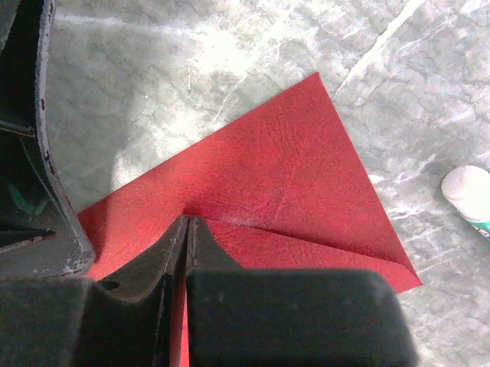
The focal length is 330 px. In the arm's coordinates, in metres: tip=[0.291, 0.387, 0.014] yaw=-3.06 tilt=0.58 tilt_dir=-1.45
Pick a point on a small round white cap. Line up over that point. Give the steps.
Small round white cap: at (479, 196)
Where the gripper would land: (190, 220)
Gap right in the image ≈ 0.117 m
Gap up in the image ≈ 0.018 m
Image right, in the arm's axes = (cos(yaw), sin(yaw)) = (cos(-3.06), sin(-3.06)) = (-0.997, -0.082)
Image up, in the arm's axes = (-sin(yaw), cos(yaw)) = (0.082, -0.997)
Move = gap right × image right + gap up × image up = 0.117 × (-0.997, -0.082) + 0.018 × (0.082, -0.997) = (-0.115, -0.028) m
Goal = tip + move = (0.291, 0.387) + (-0.115, -0.028) = (0.176, 0.359) m
Distance to move = √((-0.115)² + (-0.028)²) = 0.118 m
Lined up to begin with (within 0.02 m)? 0.118 ≥ 0.02, so no
